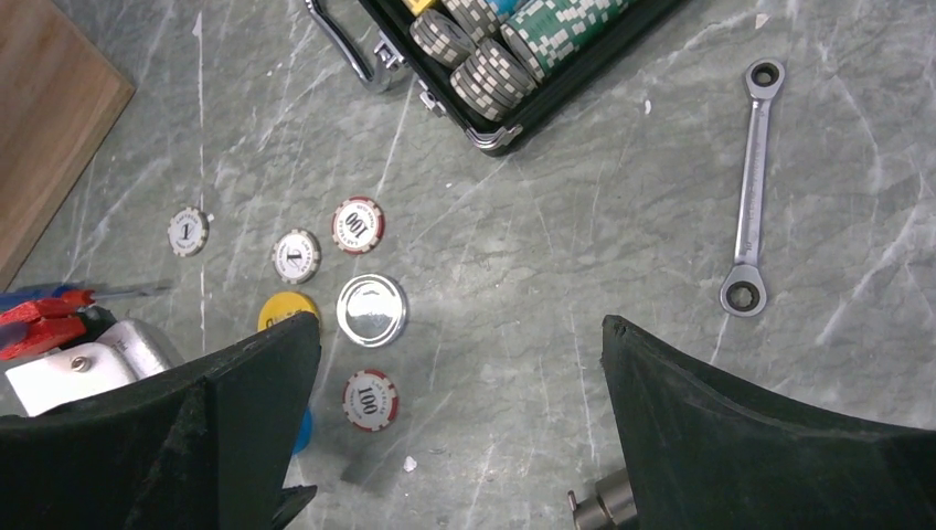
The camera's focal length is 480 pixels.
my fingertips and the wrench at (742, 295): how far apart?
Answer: It measures 18.3 centimeters.
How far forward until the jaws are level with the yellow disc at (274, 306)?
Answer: Roughly 11.6 centimeters ahead of the tips.
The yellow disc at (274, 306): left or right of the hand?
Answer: Left, no doubt.
